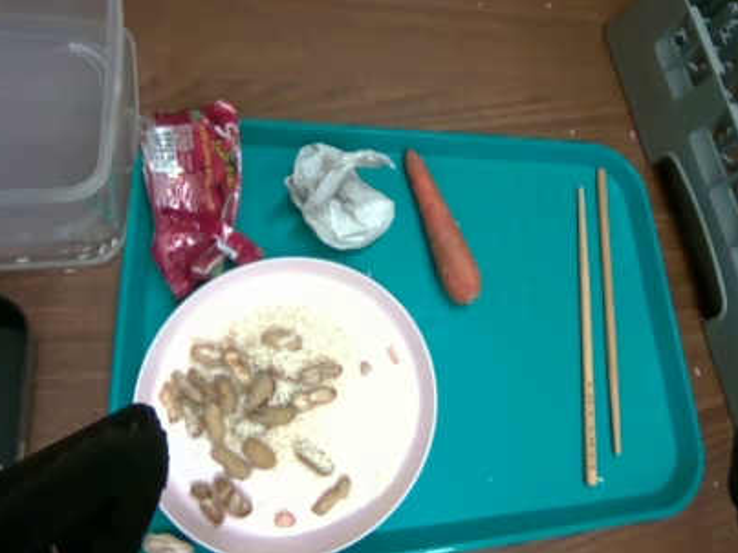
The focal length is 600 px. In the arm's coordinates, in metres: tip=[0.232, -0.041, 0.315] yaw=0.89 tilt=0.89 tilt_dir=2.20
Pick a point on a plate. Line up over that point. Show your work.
Plate: at (304, 282)
Going straight down, the gripper lands at: (294, 462)
Offset right in the picture ≈ -0.006 m
Offset up in the picture ≈ 0.114 m
Picture right, in the arm's axes = (cos(yaw), sin(yaw)) = (cos(0.89), sin(0.89)) = (0.629, 0.777)
Picture up, in the arm's axes = (-sin(yaw), cos(yaw)) = (-0.777, 0.629)
Move = offset right · picture right + offset up · picture up = -0.006 · (0.629, 0.777) + 0.114 · (-0.777, 0.629) = (-0.092, 0.067) m
Goal = tip + move = (0.232, -0.041) + (-0.092, 0.067) = (0.140, 0.026) m
Distance to move = √((-0.092)² + 0.067²) = 0.114 m
Lined up before the move (within 0.02 m)? 0.114 ≥ 0.02, so no
